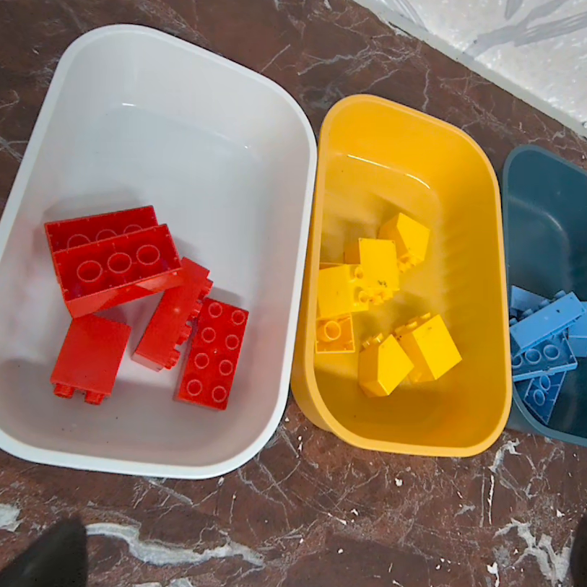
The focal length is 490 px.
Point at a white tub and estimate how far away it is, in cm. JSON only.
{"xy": [164, 128], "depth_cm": 36.2}
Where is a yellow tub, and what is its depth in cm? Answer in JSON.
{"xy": [396, 161], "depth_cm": 43.8}
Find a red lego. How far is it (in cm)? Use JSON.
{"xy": [217, 341], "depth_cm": 32.0}
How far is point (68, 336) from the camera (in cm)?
27.4
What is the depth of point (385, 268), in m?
0.378
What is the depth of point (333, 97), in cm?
44.9
